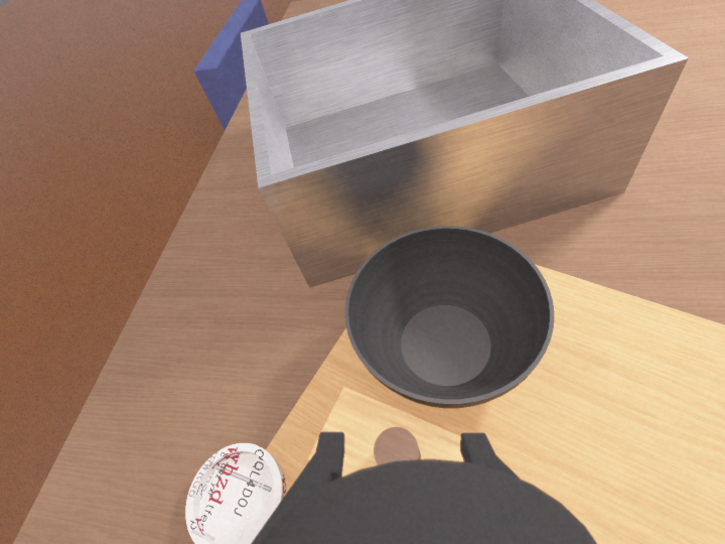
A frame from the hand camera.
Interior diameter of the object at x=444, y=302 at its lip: 10.2 centimeters
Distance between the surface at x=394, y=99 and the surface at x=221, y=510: 37.4 centimeters
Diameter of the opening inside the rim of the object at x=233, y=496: 4.5 centimeters
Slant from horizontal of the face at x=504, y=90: 0°
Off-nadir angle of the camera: 37°
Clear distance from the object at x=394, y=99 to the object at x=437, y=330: 2.1 centimeters
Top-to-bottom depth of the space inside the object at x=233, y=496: 0.6 centimeters
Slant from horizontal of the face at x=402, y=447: 0°
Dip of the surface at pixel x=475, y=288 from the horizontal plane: 55°
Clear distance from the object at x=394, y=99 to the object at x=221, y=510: 11.2 centimeters
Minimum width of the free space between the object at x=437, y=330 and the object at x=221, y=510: 7.4 centimeters
